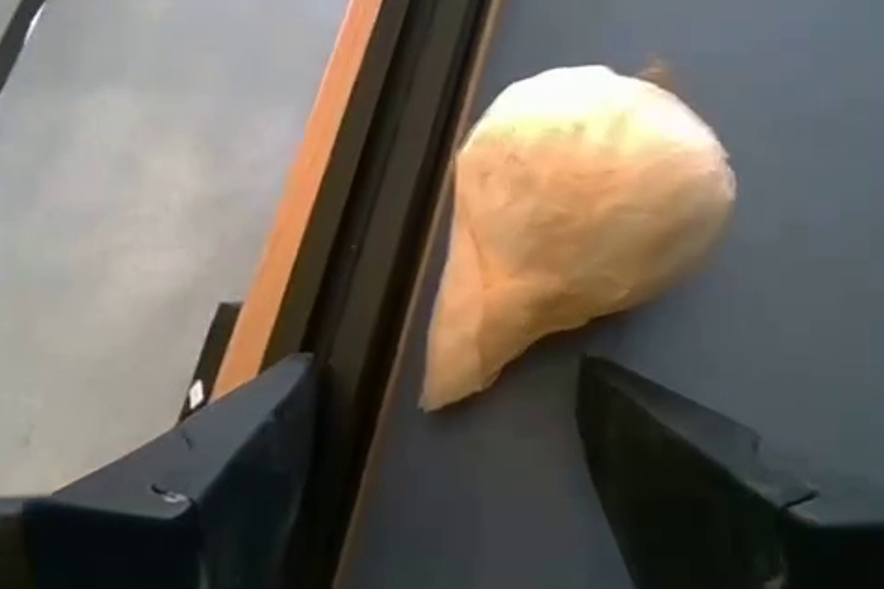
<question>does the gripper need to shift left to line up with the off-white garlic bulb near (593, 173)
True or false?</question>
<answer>False.</answer>
